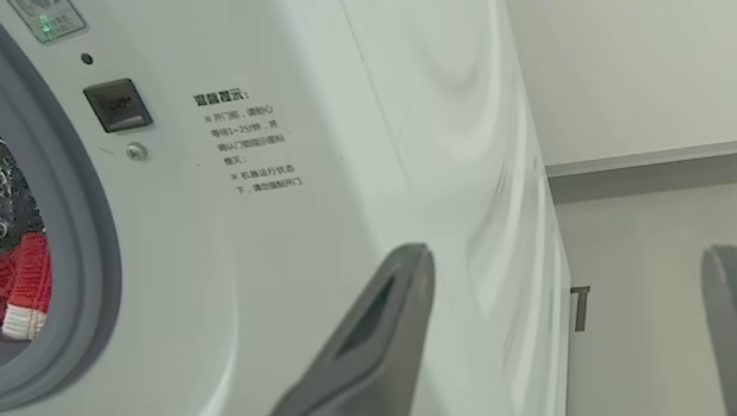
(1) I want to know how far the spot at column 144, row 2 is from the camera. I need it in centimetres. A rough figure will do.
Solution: 29 cm
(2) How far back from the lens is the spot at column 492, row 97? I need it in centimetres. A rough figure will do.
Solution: 60 cm
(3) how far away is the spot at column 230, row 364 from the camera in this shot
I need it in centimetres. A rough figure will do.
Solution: 39 cm
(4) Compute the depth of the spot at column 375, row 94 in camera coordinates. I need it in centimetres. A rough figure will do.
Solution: 34 cm
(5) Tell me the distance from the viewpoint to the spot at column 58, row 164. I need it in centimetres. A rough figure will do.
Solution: 36 cm
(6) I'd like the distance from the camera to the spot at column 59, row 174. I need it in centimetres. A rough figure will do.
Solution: 36 cm
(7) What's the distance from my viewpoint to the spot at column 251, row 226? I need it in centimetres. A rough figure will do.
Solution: 33 cm
